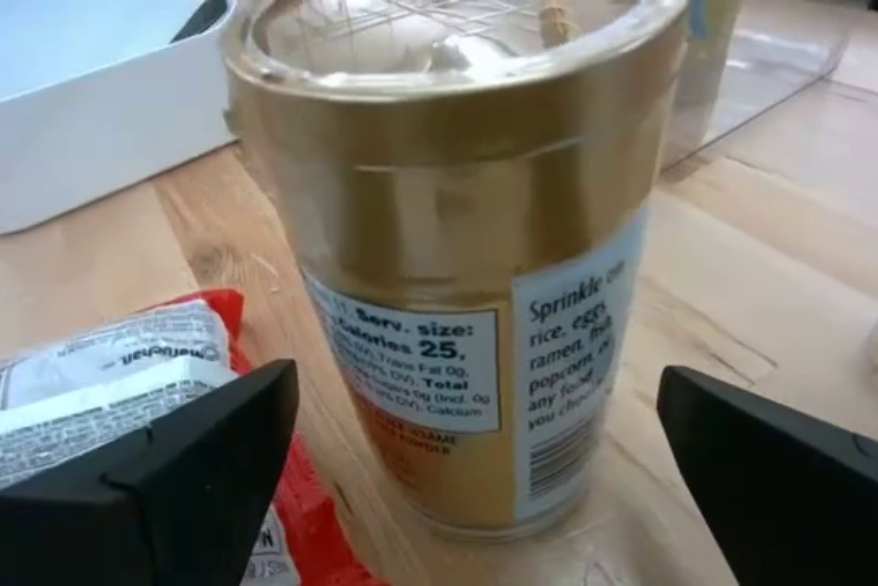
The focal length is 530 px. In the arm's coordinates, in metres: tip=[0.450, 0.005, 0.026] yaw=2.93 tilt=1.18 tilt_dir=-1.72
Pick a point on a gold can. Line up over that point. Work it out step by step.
Gold can: at (449, 122)
Going straight down, the gripper lands at: (496, 478)
Gap right in the picture ≈ 0.001 m
Gap up in the picture ≈ -0.016 m (measured in the arm's xy plane; from this camera angle, the point appears above the landing spot)
Picture right, in the arm's axes = (cos(yaw), sin(yaw)) = (cos(2.93), sin(2.93)) = (-0.978, 0.210)
Picture up, in the arm's axes = (-sin(yaw), cos(yaw)) = (-0.210, -0.978)
Move = gap right · picture right + gap up · picture up = 0.001 · (-0.978, 0.210) + (-0.016) · (-0.210, -0.978) = (0.002, 0.016) m
Goal = tip + move = (0.450, 0.005) + (0.002, 0.016) = (0.452, 0.021) m
Length of the move = √(0.002² + 0.016²) = 0.016 m
Lined up before moving (within 0.02 m)? 0.016 < 0.02, so yes
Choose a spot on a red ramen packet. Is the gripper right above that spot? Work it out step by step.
Red ramen packet: at (156, 358)
Going straight down, the gripper lands at: (496, 478)
Gap right in the picture ≈ -0.083 m
Gap up in the picture ≈ 0.020 m
Picture right, in the arm's axes = (cos(yaw), sin(yaw)) = (cos(2.93), sin(2.93)) = (-0.978, 0.210)
Picture up, in the arm's axes = (-sin(yaw), cos(yaw)) = (-0.210, -0.978)
Move = gap right · picture right + gap up · picture up = -0.083 · (-0.978, 0.210) + 0.020 · (-0.210, -0.978) = (0.077, -0.037) m
Goal = tip + move = (0.450, 0.005) + (0.077, -0.037) = (0.527, -0.032) m
Length of the move = √(0.077² + (-0.037)²) = 0.085 m
Lined up (within 0.02 m)? 0.085 ≥ 0.02, so no
